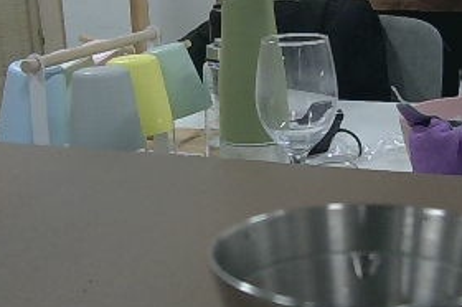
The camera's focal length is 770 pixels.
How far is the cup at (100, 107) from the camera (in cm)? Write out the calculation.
Actual size ~ 6.4 cm
Edges: (71, 107), (137, 107)
Size in the image = 137 - 71 = 66 px
Distance = focal length * actual size / size in the image = 770 * 6.4 / 66 = 74.7 cm
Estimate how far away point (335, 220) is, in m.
0.270
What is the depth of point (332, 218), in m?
0.270
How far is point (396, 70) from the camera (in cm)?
143.1
